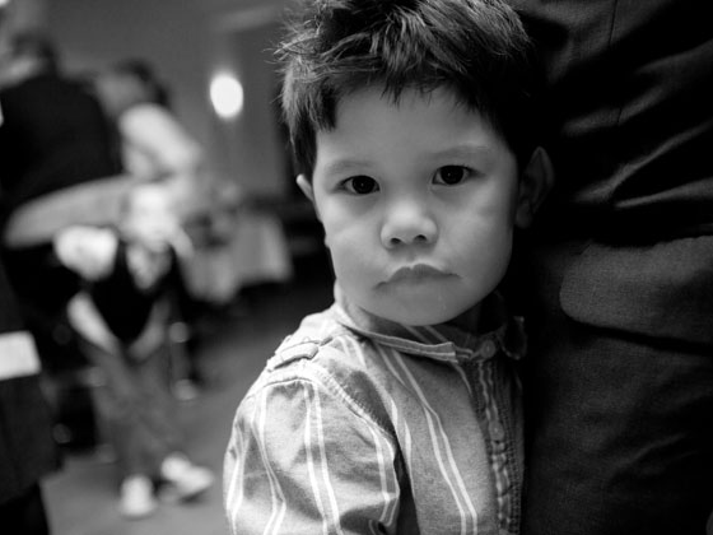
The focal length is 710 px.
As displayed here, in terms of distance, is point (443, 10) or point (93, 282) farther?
point (93, 282)

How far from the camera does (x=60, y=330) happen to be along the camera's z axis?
2636 mm

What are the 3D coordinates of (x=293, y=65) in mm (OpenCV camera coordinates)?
(-68, -217, 758)

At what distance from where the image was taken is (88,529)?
6.60 ft

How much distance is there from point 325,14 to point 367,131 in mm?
143

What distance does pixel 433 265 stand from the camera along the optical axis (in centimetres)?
68

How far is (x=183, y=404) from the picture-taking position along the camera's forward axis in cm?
297

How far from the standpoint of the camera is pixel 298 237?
5.60m

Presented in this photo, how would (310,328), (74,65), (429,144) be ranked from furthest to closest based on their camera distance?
(74,65) → (310,328) → (429,144)

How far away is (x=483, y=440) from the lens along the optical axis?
0.75m

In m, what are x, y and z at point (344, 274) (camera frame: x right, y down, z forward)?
(-0.01, 0.01, 0.73)

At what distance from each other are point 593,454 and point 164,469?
1.80 metres

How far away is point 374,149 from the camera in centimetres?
67

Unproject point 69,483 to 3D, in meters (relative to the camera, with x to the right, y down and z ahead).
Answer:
(-0.94, 0.70, 2.32)

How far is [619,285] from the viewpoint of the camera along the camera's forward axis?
25.0 inches

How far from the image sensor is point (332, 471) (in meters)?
0.67

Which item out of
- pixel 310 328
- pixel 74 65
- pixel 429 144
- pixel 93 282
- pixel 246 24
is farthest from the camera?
pixel 246 24

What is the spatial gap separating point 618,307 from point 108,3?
5758 mm

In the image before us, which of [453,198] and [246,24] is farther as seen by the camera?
[246,24]

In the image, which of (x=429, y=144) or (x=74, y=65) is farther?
(x=74, y=65)

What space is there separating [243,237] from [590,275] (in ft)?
12.9

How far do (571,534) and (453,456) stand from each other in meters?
0.14

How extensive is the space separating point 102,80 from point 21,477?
194cm
